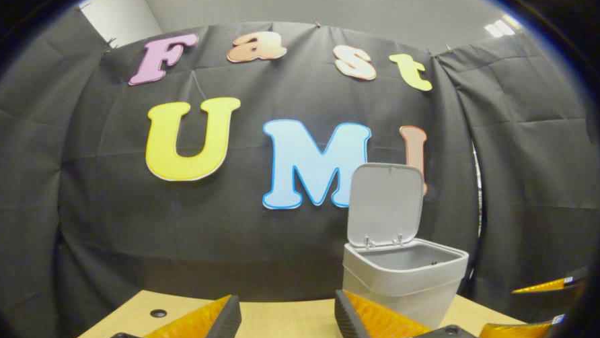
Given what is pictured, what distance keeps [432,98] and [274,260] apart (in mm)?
1256

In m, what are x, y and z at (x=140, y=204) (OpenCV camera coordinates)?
(-0.583, 0.123, 0.624)

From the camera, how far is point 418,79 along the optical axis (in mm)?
1031

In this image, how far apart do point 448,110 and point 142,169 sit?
61.98 inches

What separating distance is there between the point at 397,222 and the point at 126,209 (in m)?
0.920

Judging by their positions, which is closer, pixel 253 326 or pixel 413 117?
pixel 253 326

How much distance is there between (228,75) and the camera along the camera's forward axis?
2.611ft

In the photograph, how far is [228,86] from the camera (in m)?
0.784

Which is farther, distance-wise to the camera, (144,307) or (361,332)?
(144,307)

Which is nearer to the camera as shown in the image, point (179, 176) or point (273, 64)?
point (179, 176)

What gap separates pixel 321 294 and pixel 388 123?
86.5cm

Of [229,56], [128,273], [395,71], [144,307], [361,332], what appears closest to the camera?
[361,332]

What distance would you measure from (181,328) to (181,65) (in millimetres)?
1065

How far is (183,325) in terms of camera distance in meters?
0.070

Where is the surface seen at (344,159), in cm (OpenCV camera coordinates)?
(17.0, -4.5, 80.6)

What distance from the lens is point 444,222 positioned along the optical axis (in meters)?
0.896

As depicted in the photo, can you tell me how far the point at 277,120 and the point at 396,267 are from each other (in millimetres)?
676

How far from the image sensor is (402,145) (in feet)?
2.953

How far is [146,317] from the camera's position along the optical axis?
0.384 metres

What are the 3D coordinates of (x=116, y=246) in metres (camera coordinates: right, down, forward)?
(-0.730, 0.314, 0.565)

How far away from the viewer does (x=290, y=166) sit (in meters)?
0.754

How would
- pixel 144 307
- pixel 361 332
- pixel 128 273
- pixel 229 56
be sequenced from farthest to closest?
pixel 229 56
pixel 128 273
pixel 144 307
pixel 361 332

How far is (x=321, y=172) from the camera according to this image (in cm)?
77.5
